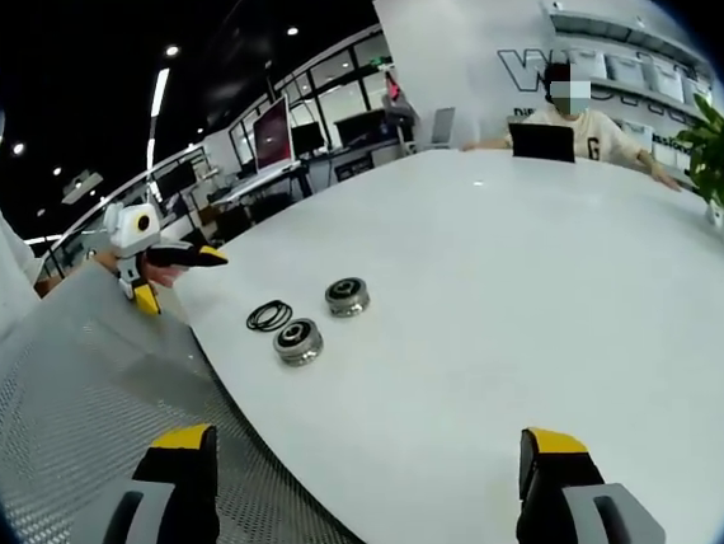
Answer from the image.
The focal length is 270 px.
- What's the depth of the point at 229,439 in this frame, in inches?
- In camera coordinates, the point at 229,439 has a depth of 6.3 inches.
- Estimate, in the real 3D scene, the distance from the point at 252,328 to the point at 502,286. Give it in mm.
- The distance of the point at 252,328 from the point at 502,286 is about 262 millimeters.
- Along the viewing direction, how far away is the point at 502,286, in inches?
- From where the picture was taken, the point at 502,286 is about 9.0 inches away.
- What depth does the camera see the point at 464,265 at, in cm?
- The estimated depth of the point at 464,265 from the camera is 27.3 centimeters.
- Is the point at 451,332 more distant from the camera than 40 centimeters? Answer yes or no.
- No
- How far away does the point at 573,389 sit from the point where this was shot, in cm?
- From the lens, the point at 573,389 is about 12.1 centimeters away.
